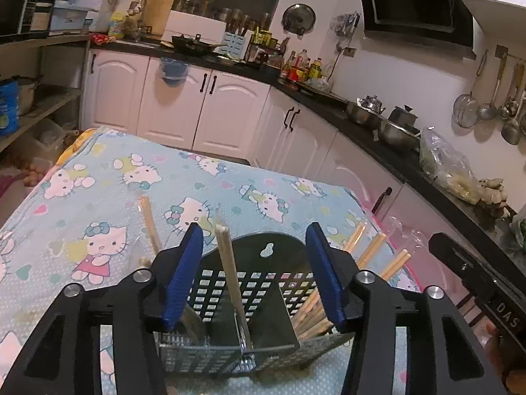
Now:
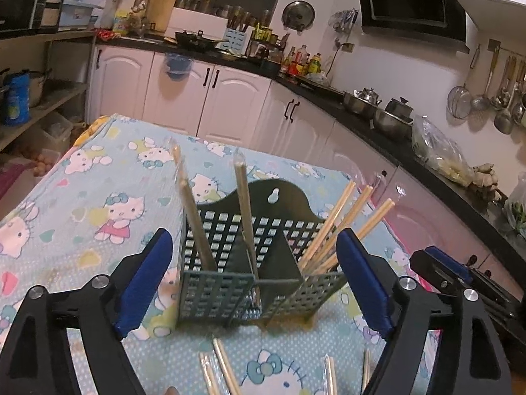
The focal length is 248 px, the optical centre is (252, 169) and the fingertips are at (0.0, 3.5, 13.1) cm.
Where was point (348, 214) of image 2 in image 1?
[365, 253]
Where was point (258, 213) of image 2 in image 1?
[249, 269]
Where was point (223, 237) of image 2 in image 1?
[208, 291]
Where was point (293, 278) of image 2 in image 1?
[288, 344]
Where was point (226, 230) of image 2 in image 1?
[212, 285]
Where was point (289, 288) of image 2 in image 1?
[283, 352]
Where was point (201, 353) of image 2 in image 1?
out of view
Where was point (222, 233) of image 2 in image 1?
[206, 288]
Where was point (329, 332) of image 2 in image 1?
[327, 378]
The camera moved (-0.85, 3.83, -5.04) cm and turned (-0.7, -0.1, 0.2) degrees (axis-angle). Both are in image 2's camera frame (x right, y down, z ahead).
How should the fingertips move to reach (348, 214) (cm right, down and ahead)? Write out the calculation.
Match in image 1: (365, 253)
Lens distortion: too large to triangulate
Depth by eye ≈ 26.1 cm
Right of the camera ≈ 10.8 cm
Down from the camera ≈ 5.0 cm
From the fingertips = (right, down, depth) − fingertips = (10.8, 5.0, 26.1) − (0.0, 3.5, 13.1) = (10.8, 1.5, 13.0) cm
Between the fingers? no
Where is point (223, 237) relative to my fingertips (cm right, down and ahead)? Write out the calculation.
Match in image 1: (208, 291)
Lens distortion: too large to triangulate
Depth by eye ≈ 26.1 cm
Right of the camera ≈ -3.2 cm
Down from the camera ≈ 7.3 cm
From the fingertips = (right, down, depth) − fingertips = (-3.2, 7.3, 26.1) − (0.0, 3.5, 13.1) = (-3.2, 3.8, 13.0) cm
Between the fingers? no
